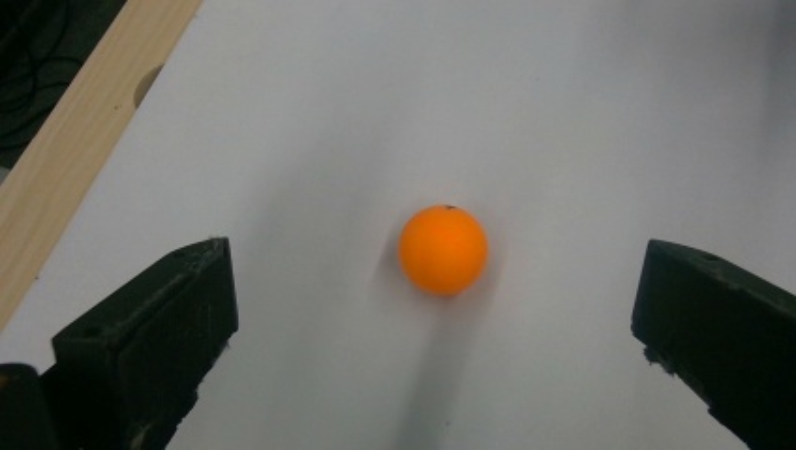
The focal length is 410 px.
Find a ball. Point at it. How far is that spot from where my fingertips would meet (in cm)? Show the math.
Where the fingertips would meet: pixel (432, 252), depth: about 11.4 cm
Ball: pixel (443, 250), depth: about 17.3 cm
Ahead = object depth - fingertip depth = 17.3 - 11.4 = 5.9 cm
Right of the fingertips: about 1.0 cm
Down from the fingertips: about 0.3 cm
Distance = sqrt(ahead^2 + right^2 + down^2) = sqrt(5.9^2 + 1.0^2 + 0.3^2) = 6.0 cm
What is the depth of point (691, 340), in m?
0.07
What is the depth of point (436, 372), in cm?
19.3
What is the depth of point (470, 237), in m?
0.17
